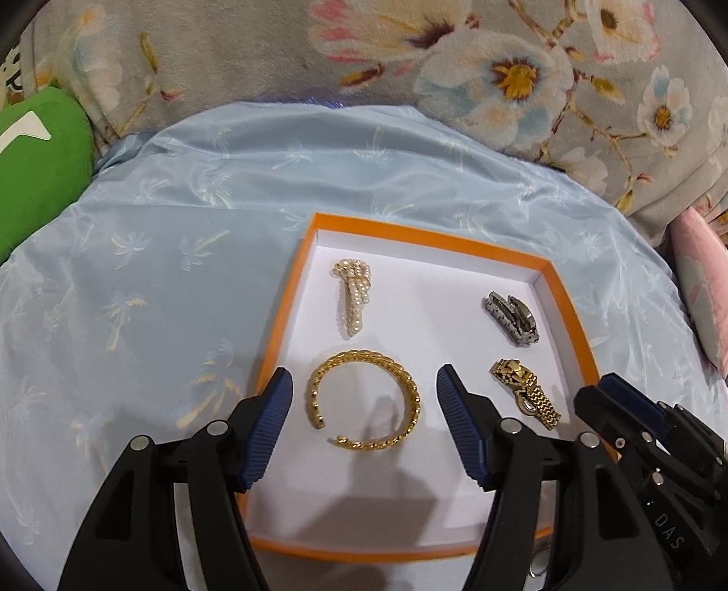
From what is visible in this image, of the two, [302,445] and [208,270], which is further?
[208,270]

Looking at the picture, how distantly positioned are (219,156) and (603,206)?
1.984ft

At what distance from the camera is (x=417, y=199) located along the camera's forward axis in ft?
0.885

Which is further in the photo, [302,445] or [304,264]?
[304,264]

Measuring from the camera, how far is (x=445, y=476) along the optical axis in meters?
0.125

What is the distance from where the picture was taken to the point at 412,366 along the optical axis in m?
0.168

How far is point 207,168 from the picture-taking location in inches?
10.14

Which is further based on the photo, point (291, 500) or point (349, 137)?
point (349, 137)

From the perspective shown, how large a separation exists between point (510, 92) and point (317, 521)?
0.457 meters

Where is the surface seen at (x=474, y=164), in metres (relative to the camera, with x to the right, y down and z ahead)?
(0.120, -0.142, 0.274)

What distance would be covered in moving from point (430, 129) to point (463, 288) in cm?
18.1

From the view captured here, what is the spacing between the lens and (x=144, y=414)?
11.6cm

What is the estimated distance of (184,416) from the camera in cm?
12.3

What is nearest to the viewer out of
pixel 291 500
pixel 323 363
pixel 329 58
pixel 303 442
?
pixel 291 500

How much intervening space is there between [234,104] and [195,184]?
12.3 cm

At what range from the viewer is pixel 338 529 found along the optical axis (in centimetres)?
10.0

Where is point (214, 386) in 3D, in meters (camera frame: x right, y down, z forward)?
(-0.083, 0.051, 0.139)

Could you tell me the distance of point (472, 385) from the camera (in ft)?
0.540

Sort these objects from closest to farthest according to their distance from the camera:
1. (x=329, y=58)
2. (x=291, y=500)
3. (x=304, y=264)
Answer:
(x=291, y=500), (x=304, y=264), (x=329, y=58)

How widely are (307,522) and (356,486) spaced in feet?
0.101

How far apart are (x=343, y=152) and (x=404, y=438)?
26.7 centimetres

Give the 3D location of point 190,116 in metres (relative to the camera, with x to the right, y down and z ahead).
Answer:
(-0.236, -0.244, 0.282)

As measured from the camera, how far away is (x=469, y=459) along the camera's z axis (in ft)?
0.237
